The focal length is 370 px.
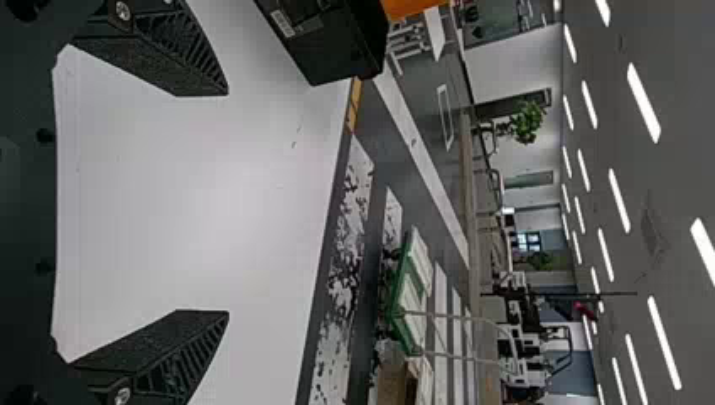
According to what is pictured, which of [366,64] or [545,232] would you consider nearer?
[366,64]

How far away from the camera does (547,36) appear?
9367mm

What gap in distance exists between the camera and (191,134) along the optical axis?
44.0 centimetres

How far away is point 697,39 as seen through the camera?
11.279 ft

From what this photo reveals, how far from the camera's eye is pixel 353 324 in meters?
2.360

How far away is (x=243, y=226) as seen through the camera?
50.1cm

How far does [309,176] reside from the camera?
67.3 centimetres

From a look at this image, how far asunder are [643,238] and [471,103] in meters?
6.283

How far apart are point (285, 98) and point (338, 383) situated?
6.227ft

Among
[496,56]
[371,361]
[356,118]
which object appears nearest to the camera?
[371,361]

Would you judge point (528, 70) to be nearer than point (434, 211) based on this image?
No

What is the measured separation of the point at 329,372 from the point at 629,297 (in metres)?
6.918

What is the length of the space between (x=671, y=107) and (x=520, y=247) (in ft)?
30.796

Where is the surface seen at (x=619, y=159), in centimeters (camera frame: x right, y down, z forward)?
(438.0, -70.7, 620.2)

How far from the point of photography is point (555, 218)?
12553 millimetres

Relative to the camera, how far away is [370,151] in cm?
306.7

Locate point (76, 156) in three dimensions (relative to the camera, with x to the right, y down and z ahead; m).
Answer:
(-0.252, -0.039, 0.319)

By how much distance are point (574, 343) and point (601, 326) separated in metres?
2.288

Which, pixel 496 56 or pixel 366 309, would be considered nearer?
pixel 366 309

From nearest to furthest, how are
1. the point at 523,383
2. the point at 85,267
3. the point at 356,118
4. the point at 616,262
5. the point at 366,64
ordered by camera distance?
1. the point at 85,267
2. the point at 366,64
3. the point at 356,118
4. the point at 616,262
5. the point at 523,383

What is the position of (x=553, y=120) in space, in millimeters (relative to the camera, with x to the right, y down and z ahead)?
(5585, -2350, 10668)

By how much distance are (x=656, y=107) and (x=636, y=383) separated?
5.669 m

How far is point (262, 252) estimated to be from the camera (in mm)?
528
